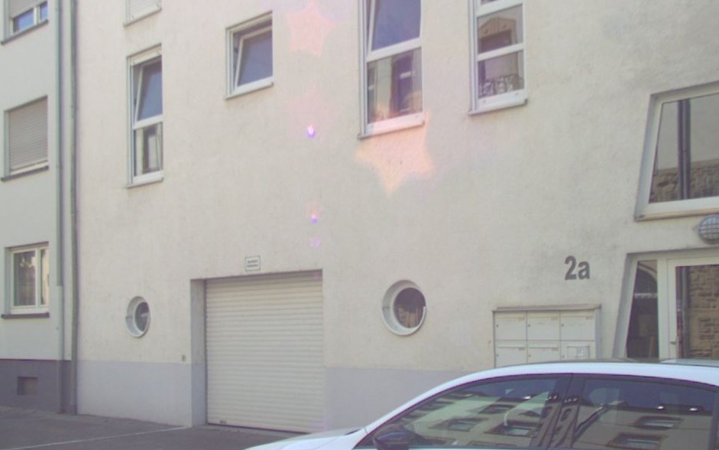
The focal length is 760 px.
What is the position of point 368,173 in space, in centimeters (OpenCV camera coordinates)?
(10, -64, 997)

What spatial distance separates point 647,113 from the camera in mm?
8029

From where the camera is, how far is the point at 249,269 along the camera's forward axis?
11098mm

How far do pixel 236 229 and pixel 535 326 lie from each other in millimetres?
4907

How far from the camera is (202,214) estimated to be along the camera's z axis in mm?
11798

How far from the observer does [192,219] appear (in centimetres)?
1194

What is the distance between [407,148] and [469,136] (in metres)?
0.88

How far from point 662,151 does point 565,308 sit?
1.82 metres

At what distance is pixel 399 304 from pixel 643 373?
629 centimetres

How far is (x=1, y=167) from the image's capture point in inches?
616

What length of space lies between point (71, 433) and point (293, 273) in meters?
4.28

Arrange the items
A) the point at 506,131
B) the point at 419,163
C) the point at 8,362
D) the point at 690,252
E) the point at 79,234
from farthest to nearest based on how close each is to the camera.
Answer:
1. the point at 8,362
2. the point at 79,234
3. the point at 419,163
4. the point at 506,131
5. the point at 690,252

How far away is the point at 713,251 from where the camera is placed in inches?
300

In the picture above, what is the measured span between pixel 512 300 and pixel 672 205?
1.86m

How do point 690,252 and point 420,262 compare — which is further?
point 420,262

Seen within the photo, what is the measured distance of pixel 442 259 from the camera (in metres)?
9.20

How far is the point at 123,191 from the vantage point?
1308 cm

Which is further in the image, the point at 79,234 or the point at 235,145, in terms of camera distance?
the point at 79,234

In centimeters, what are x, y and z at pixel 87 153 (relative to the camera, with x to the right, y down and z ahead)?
(-499, -127, 1384)

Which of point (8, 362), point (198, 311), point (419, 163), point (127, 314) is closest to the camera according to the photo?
point (419, 163)

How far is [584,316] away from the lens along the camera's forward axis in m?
8.01

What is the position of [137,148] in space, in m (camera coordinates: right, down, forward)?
(-3.89, -1.30, 13.29)
